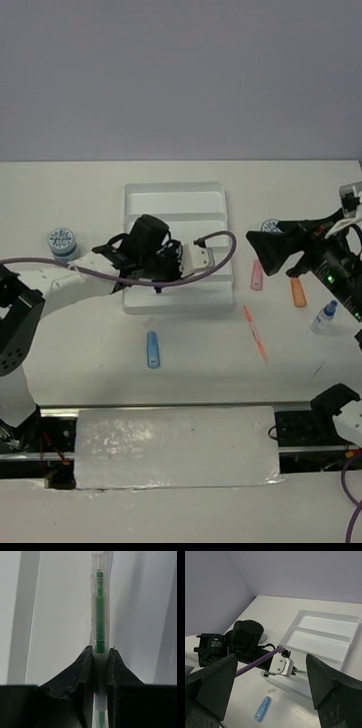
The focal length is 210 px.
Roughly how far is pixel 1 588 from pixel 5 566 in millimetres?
25

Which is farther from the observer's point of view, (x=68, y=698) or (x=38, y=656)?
(x=38, y=656)

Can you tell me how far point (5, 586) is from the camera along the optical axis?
24.3 cm

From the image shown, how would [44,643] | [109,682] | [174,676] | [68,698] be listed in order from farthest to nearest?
[44,643], [174,676], [109,682], [68,698]

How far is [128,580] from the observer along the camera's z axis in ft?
0.65

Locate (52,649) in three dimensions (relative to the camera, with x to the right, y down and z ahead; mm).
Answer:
(-39, 10, 232)

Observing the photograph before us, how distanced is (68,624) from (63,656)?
36 mm

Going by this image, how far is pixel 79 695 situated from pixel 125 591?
14.5 cm

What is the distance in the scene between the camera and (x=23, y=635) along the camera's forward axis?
0.777 feet

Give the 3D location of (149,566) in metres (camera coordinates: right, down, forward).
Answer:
(0.058, -0.070, 0.188)

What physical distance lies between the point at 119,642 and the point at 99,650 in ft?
0.31

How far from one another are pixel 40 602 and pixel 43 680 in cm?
8.6

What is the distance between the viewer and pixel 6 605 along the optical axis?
0.804 ft

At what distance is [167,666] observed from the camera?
19.2cm

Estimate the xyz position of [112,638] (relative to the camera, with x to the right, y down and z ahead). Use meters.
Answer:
(0.025, -0.002, 0.208)

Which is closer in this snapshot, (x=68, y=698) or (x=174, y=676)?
(x=68, y=698)

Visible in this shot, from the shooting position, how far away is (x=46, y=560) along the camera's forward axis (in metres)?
0.22

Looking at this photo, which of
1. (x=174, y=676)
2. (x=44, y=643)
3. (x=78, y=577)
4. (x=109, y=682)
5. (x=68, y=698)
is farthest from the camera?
(x=44, y=643)

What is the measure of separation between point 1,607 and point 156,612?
17.4 cm

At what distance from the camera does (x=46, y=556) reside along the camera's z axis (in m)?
0.22

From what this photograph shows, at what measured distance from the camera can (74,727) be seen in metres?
0.07

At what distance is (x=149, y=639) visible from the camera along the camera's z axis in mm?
196

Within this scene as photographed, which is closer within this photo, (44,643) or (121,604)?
(121,604)
